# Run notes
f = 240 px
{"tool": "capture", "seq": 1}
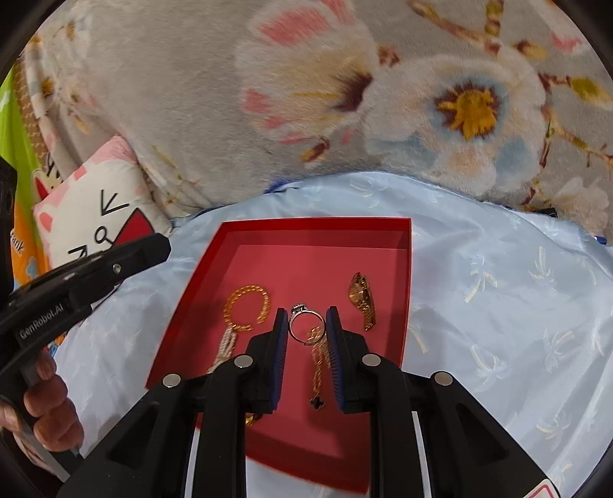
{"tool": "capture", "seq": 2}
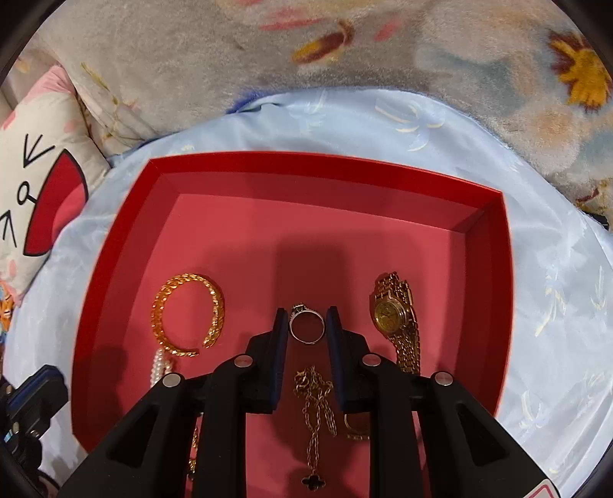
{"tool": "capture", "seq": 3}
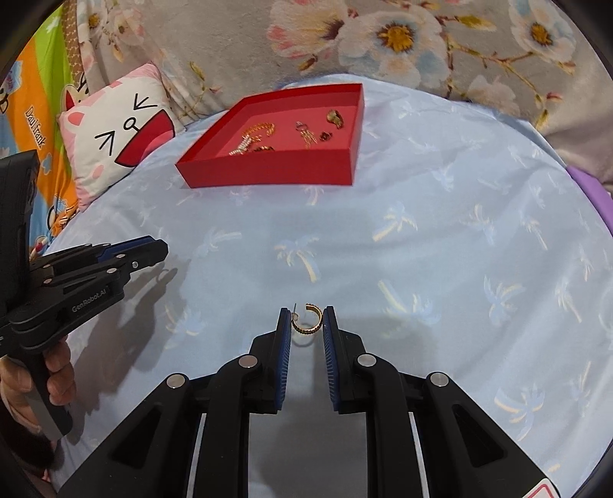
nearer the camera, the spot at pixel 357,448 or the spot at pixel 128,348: spot at pixel 357,448
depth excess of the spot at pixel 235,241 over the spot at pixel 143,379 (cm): 8
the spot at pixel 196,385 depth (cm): 7
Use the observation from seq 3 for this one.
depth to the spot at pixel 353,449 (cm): 10
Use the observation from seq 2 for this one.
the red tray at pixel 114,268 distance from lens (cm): 13
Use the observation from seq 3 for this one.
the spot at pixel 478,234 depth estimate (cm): 18
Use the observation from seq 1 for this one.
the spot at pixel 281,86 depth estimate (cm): 21
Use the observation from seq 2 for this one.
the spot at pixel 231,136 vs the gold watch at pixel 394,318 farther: spot at pixel 231,136
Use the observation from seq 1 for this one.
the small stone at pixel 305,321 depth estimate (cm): 24
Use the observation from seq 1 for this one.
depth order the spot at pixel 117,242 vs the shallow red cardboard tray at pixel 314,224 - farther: spot at pixel 117,242
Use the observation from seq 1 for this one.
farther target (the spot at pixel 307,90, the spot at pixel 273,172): spot at pixel 273,172
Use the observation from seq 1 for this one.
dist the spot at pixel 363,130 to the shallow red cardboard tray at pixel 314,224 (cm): 12
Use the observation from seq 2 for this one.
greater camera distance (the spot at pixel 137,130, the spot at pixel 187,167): spot at pixel 137,130
